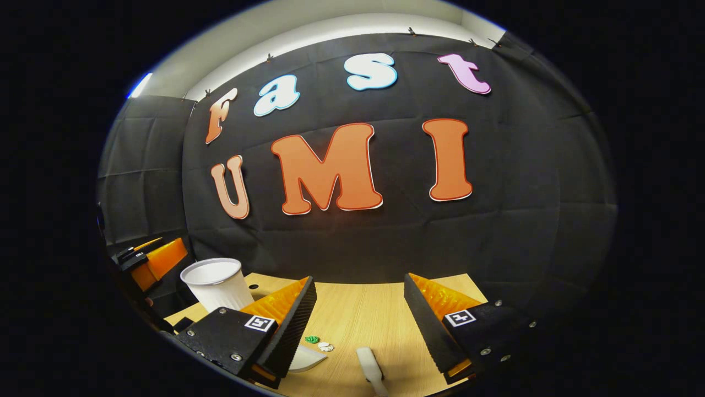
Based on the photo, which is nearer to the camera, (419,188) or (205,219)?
(419,188)

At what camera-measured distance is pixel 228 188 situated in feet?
2.111

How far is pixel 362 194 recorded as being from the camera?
546mm

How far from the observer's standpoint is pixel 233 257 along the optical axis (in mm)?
728

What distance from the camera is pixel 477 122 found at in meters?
0.437

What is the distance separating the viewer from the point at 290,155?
0.552 metres

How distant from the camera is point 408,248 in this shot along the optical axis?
22.04 inches

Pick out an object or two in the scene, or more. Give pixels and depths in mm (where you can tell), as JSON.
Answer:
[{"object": "tabletop", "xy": [352, 314], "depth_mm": 442}, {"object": "white garbage bin", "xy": [217, 284], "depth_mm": 303}, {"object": "broom", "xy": [370, 368]}]

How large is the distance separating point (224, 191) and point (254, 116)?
15.71 inches

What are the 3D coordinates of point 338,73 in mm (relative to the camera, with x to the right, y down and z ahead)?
(-55, -541, 479)

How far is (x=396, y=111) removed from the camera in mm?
481

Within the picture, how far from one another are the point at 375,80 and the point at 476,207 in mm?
605

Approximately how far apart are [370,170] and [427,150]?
0.192m

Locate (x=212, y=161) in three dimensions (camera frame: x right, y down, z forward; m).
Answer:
(-0.686, -0.230, 0.635)

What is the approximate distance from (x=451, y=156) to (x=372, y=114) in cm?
29.4

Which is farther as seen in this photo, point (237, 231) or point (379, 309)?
point (237, 231)

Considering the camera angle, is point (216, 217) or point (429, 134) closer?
point (429, 134)

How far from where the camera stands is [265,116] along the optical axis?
54.5 centimetres
